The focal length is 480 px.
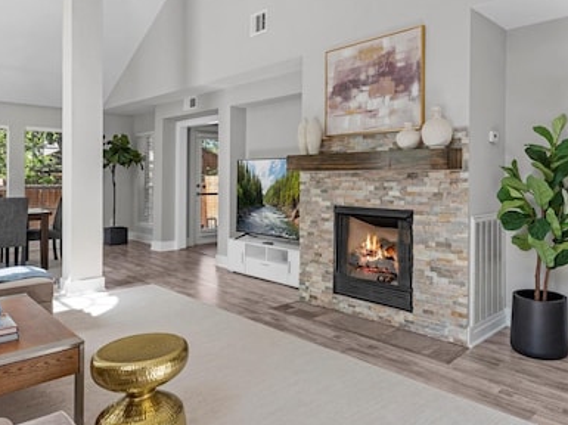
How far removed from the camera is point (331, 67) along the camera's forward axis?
4.23 metres

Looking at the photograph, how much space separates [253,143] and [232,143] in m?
0.28

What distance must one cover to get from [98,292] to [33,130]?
192 inches

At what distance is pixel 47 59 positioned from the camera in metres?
7.65

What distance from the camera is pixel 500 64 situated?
3600 mm

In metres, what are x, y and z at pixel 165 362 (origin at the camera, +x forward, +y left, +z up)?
(1.97, 0.44, -0.57)

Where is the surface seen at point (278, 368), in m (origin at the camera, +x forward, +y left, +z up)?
(3.10, 0.02, -0.96)

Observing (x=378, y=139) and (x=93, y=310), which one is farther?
(x=93, y=310)

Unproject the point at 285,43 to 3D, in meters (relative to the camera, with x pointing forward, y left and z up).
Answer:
(4.73, -0.03, 1.69)

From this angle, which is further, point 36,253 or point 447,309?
point 36,253

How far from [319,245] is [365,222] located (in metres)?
0.59

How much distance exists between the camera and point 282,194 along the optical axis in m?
5.51

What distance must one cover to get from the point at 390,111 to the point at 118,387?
2764 millimetres

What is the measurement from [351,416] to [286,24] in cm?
368

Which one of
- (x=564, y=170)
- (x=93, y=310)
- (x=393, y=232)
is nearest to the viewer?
(x=564, y=170)

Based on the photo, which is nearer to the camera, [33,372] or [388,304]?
[33,372]

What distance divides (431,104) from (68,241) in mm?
3875

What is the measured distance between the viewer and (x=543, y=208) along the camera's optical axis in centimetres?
304

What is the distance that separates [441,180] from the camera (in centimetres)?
348

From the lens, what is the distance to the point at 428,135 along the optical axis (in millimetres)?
3322

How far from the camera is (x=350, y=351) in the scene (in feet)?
11.0

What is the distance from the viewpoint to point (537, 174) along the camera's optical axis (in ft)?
11.5

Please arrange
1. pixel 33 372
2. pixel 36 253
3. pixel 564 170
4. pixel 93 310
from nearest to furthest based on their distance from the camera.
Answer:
pixel 33 372 → pixel 564 170 → pixel 93 310 → pixel 36 253
